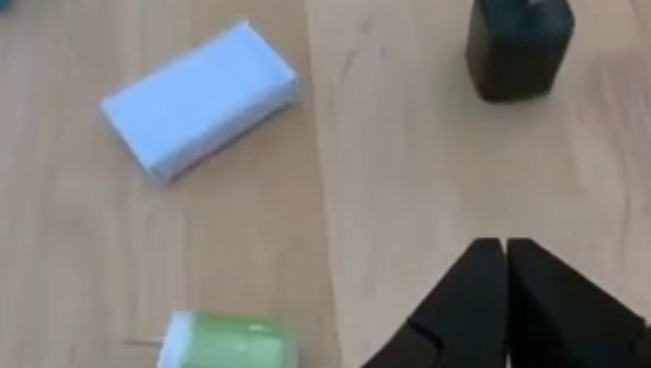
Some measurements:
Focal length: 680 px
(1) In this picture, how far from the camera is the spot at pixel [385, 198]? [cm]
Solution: 24.5 cm.
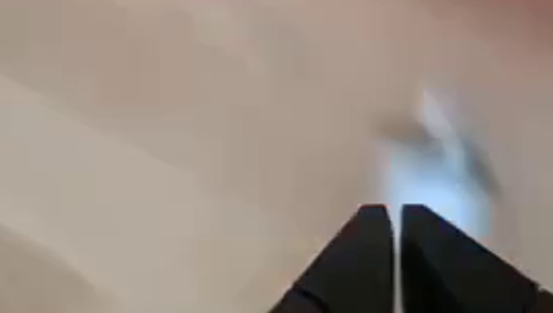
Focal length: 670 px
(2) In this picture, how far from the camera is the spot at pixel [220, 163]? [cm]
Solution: 23.4 cm.
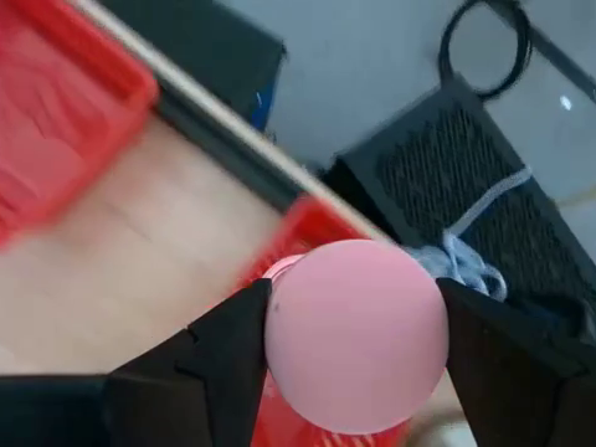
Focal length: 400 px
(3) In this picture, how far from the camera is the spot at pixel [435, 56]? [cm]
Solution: 127.0 cm.
